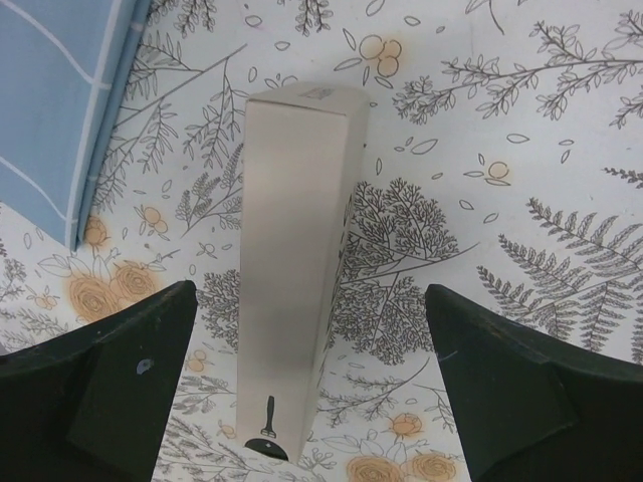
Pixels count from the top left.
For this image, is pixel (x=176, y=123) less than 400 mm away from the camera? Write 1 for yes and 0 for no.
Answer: 1
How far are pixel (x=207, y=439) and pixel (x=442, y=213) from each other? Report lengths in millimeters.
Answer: My estimate is 244 mm.
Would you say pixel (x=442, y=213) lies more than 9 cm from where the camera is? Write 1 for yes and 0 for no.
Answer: 1
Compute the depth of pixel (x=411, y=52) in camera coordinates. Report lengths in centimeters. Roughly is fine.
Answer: Somewhere near 15 cm.
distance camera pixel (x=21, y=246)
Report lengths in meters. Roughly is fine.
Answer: I'd say 0.25 m.
